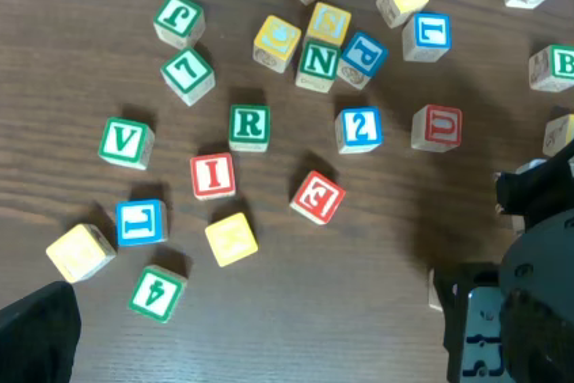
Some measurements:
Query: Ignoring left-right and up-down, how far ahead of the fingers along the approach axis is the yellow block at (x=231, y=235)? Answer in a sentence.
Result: Along where the gripper points, the separation between its tips and the yellow block at (x=231, y=235) is 0.189 meters.
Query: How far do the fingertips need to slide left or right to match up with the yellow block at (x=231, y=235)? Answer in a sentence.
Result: Centering the tool tip on the yellow block at (x=231, y=235) calls for a sideways translation of 0.040 meters to the left.
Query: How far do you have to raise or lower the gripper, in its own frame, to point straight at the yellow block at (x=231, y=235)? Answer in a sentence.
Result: For the arm to point straight at the yellow block at (x=231, y=235), its up/down shift in the gripper frame is 0.122 meters down.
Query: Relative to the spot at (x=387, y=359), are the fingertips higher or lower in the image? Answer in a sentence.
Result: In the image, the fingertips appear higher than the spot at (x=387, y=359).
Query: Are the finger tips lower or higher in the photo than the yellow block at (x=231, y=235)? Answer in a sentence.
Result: The finger tips are lower in the photo.
